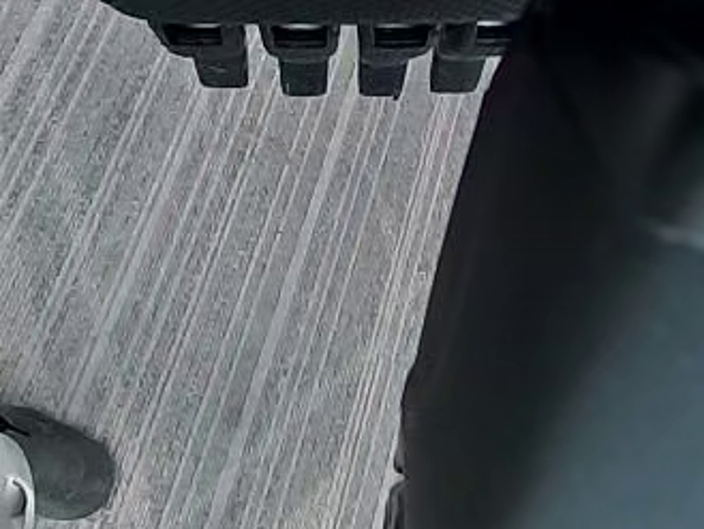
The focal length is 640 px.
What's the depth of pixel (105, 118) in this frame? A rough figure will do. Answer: about 0.61 m
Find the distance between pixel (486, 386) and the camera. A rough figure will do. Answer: about 0.06 m
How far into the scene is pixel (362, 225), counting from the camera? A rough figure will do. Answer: about 0.72 m
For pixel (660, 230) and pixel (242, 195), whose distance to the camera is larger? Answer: pixel (242, 195)
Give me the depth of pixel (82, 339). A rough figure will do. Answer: about 0.59 m
